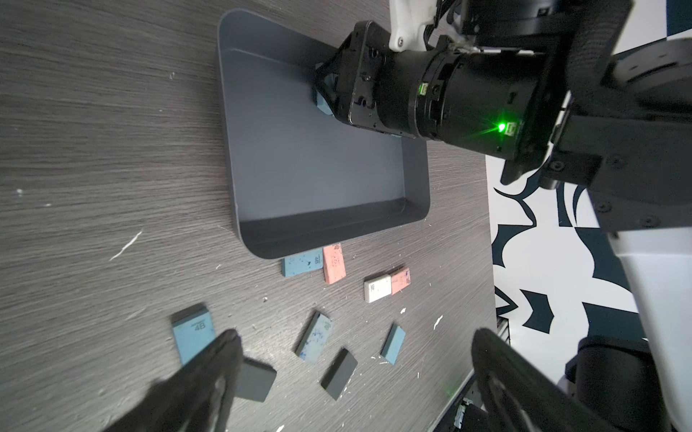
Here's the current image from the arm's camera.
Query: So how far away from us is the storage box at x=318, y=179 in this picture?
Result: 275 mm.
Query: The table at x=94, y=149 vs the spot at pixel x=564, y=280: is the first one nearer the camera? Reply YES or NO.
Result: YES.
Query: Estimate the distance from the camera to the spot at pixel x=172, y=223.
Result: 187 mm.
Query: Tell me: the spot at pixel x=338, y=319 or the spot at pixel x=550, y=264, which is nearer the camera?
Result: The spot at pixel x=338, y=319.
